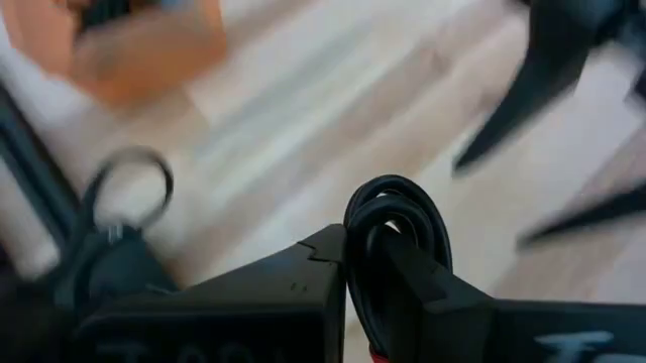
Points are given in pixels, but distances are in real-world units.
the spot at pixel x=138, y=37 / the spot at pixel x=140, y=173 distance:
9 centimetres
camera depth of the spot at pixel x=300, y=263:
7 centimetres
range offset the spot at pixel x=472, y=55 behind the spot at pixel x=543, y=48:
13 centimetres
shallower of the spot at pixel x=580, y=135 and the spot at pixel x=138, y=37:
The spot at pixel x=138, y=37
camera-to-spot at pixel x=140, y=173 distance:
24 centimetres
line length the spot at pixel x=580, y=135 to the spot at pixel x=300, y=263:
28 centimetres
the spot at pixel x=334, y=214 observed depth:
23 centimetres
